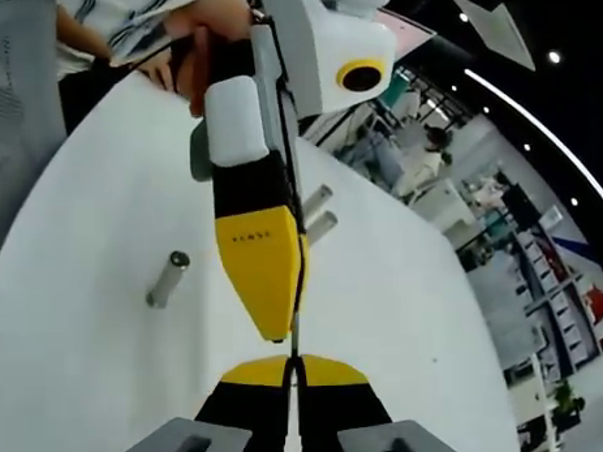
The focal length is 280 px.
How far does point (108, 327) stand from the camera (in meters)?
0.15

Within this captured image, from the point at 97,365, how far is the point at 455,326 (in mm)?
682

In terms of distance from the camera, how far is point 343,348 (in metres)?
0.29

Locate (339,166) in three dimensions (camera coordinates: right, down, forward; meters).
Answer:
(0.090, -0.142, 0.643)

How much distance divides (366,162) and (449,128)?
424.9 centimetres

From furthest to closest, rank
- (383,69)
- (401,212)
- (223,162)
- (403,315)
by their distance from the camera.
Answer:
(401,212) > (403,315) > (383,69) > (223,162)

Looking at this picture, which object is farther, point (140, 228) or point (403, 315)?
point (403, 315)

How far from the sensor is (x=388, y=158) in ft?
6.79

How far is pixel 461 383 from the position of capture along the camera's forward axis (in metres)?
0.43

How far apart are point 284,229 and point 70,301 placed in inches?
6.69

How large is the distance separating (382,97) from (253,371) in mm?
1897

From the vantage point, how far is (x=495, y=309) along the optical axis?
0.82 metres

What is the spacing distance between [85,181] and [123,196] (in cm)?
4.2

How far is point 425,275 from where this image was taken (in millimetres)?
601

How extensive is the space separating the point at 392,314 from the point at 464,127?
5945 mm

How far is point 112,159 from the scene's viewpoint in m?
0.23

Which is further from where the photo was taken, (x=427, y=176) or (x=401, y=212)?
(x=427, y=176)

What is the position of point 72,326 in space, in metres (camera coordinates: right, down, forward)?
(-0.154, 0.067, 0.130)

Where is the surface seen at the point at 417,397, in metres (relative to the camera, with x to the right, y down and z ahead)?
(0.170, 0.243, 0.316)

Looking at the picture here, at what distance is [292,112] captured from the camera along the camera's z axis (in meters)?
0.16

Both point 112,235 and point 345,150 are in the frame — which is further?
point 345,150

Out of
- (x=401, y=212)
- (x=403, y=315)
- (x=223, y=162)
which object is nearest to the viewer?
(x=223, y=162)

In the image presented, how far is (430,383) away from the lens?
0.36 meters
